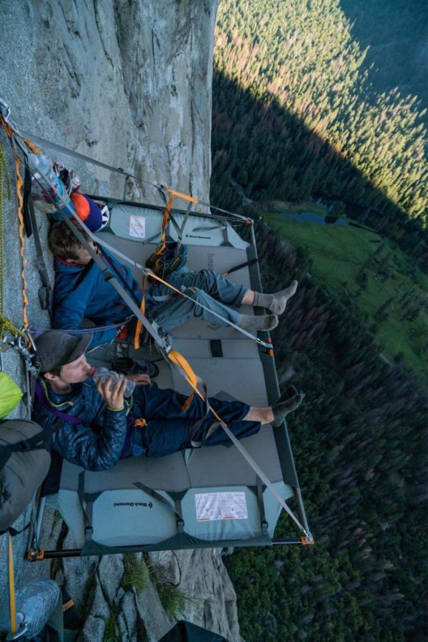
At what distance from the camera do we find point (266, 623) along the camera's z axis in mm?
12188

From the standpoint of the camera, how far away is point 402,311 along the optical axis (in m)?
31.1

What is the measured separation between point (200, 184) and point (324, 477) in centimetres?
1532

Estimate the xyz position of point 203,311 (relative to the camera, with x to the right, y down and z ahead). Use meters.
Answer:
(-0.14, -0.12, 4.76)

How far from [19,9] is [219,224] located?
3670 mm

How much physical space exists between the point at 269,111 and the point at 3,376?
47.8m

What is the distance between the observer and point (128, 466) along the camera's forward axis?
3.79m

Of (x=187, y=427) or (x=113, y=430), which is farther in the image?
(x=187, y=427)

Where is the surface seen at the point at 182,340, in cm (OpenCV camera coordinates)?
(-45, 28, 500)

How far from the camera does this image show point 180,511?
3627mm

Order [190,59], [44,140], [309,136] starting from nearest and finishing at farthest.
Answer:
[44,140], [190,59], [309,136]

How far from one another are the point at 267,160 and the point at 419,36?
73.7 meters

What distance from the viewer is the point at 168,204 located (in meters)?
5.22

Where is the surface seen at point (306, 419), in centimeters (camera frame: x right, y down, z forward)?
(523, 557, 2005)

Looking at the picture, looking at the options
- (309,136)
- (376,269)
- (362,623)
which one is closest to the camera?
(362,623)

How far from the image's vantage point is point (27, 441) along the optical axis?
1987mm

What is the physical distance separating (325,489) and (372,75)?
3101 inches

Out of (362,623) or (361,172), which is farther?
(361,172)

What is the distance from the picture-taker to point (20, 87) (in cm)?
349

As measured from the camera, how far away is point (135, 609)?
14.0ft

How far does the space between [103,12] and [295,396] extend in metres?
6.83

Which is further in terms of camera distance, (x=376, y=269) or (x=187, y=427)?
(x=376, y=269)

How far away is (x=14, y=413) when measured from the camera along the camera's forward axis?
2.79 metres
